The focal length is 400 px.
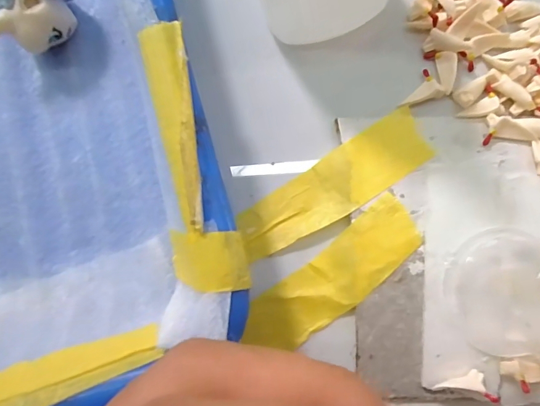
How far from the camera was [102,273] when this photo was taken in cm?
12.7

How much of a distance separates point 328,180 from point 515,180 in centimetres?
6.0

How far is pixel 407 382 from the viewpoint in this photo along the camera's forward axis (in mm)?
125

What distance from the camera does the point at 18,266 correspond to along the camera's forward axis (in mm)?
128

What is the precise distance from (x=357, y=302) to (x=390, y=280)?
1.3 centimetres

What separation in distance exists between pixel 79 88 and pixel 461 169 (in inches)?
5.09

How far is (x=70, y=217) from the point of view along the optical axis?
0.132 m

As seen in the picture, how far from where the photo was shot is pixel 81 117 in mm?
136

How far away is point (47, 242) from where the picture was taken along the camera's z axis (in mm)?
130

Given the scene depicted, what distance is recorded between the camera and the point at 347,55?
14.3cm

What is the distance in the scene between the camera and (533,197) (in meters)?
0.127

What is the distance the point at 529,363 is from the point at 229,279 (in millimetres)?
96

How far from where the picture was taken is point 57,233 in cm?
13.1

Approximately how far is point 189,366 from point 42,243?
3.07 inches

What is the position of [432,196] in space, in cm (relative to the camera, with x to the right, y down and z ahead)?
(5.3, -0.2, 12.9)

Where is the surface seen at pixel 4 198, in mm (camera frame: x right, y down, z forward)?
(-84, -1, 130)

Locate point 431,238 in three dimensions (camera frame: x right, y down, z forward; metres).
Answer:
(0.052, 0.011, 0.127)

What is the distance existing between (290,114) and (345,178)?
0.030m
